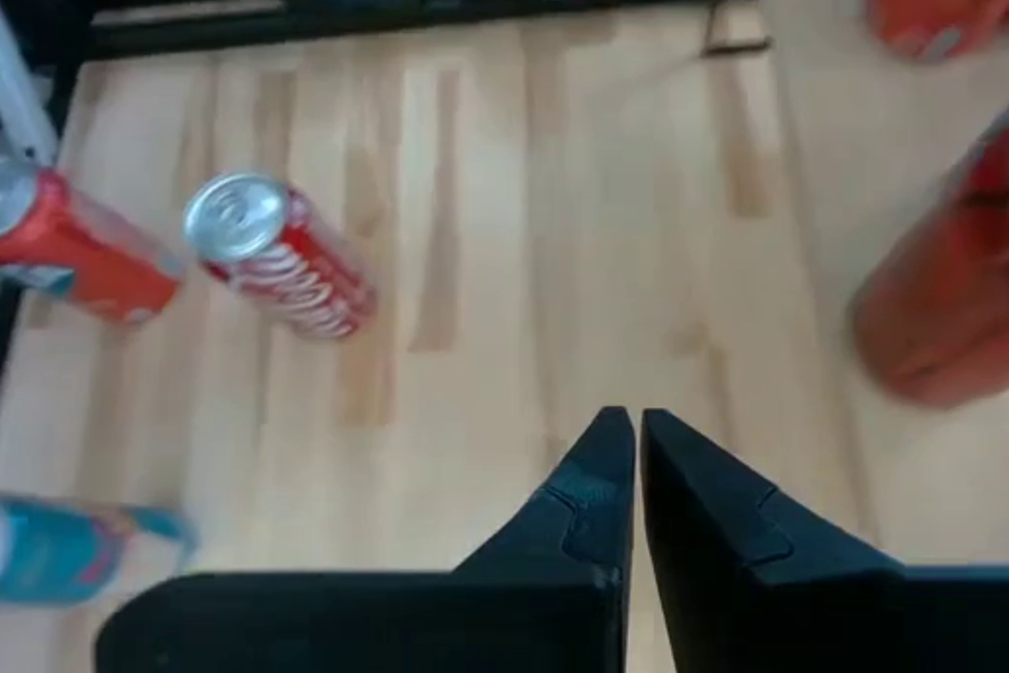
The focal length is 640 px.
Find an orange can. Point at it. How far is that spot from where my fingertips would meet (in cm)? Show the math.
Where the fingertips would meet: pixel (649, 438), depth ≈ 10.9 cm
Orange can: pixel (61, 242), depth ≈ 35.9 cm
Forward = object depth - fingertip depth = 35.9 - 10.9 = 25.0 cm
Right of the fingertips ≈ -31.0 cm
Down from the fingertips ≈ -6.8 cm
Total distance = sqrt(forward^2 + right^2 + down^2) = sqrt(25.0^2 + (-31.0)^2 + (-6.8)^2) = 40.4 cm
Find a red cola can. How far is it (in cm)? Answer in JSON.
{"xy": [262, 238], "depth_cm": 32.7}
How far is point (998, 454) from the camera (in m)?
0.252
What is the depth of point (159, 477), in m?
0.410
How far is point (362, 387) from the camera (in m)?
0.425
